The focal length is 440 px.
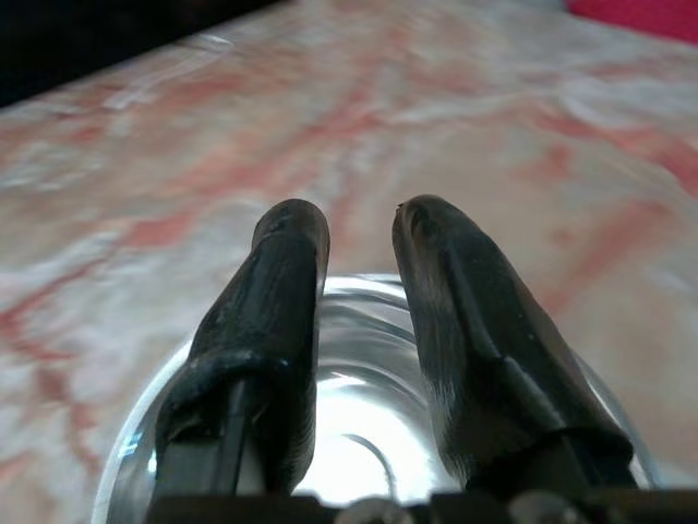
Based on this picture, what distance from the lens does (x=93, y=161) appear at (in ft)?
1.400

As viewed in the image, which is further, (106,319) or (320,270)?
(106,319)

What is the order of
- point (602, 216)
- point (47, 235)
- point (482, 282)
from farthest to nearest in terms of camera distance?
point (47, 235) → point (602, 216) → point (482, 282)

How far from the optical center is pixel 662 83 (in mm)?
344

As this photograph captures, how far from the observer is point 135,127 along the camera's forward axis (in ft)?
1.533

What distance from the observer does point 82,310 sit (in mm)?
286

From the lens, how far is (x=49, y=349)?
26.6 centimetres

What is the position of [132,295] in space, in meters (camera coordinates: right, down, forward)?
(-0.139, 0.026, 0.286)

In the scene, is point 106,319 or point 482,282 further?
point 106,319

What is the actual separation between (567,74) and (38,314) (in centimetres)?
45.3

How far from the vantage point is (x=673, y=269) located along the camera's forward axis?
222 mm

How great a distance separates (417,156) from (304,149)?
0.095m

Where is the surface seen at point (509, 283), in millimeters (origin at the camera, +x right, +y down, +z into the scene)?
(24, 4, 66)

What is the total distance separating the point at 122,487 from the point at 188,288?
0.478 feet

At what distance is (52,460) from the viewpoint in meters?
0.209

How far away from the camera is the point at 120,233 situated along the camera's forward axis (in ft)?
1.094

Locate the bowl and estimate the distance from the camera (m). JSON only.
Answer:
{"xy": [360, 438], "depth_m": 0.166}

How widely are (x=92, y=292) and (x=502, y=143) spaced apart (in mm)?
307
